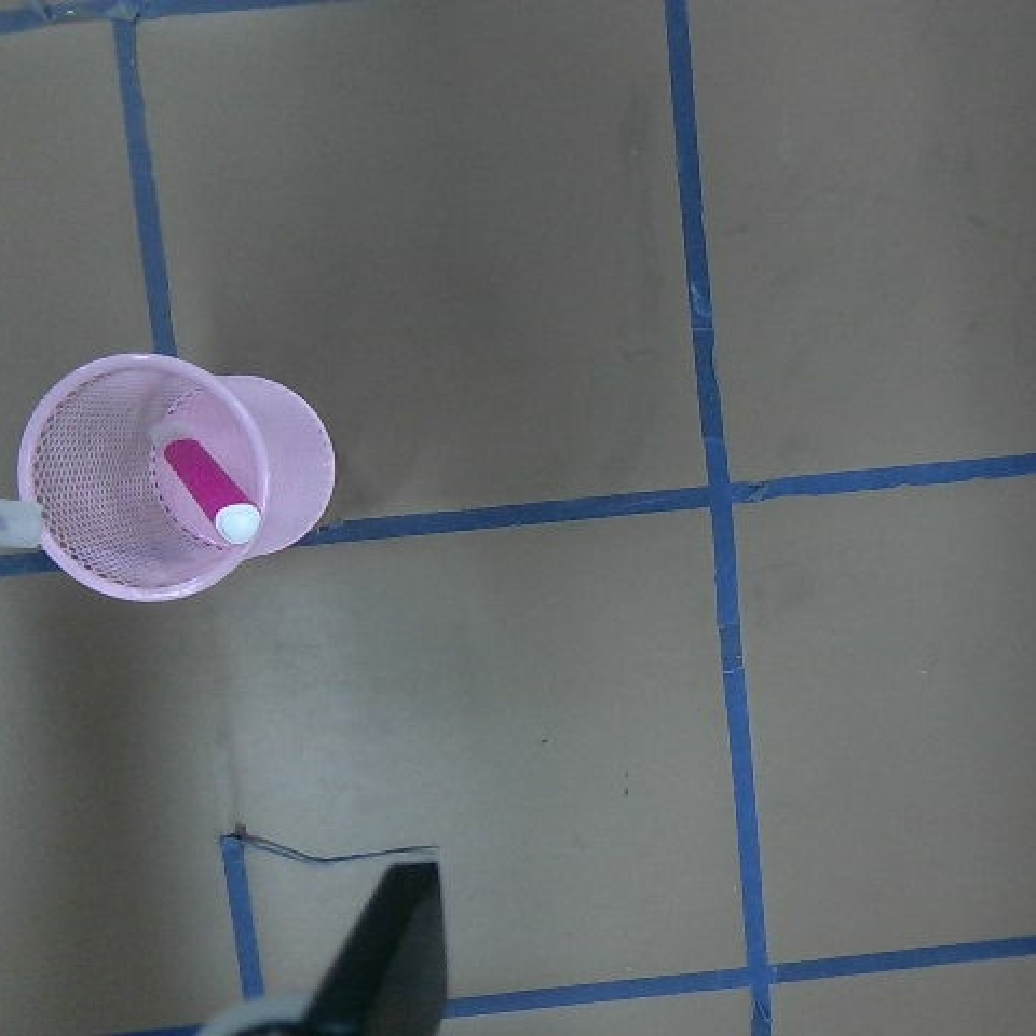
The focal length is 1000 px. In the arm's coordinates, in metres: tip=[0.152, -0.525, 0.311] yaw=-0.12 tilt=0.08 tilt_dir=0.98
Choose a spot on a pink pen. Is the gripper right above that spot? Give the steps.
Pink pen: pixel (223, 501)
Spot straight below the gripper: (671, 613)
Offset right in the image ≈ -0.164 m
Offset up in the image ≈ 0.058 m
Image right, in the arm's axes = (cos(yaw), sin(yaw)) = (cos(-0.12), sin(-0.12)) = (0.993, -0.120)
Image up, in the arm's axes = (-sin(yaw), cos(yaw)) = (0.120, 0.993)
Move = offset right × image right + offset up × image up = -0.164 × (0.993, -0.120) + 0.058 × (0.120, 0.993) = (-0.156, 0.077) m
Target = tip + move = (0.152, -0.525) + (-0.156, 0.077) = (-0.004, -0.448) m
Distance to move = √((-0.156)² + 0.077²) = 0.174 m
Lined up (within 0.02 m)? 0.174 ≥ 0.02, so no
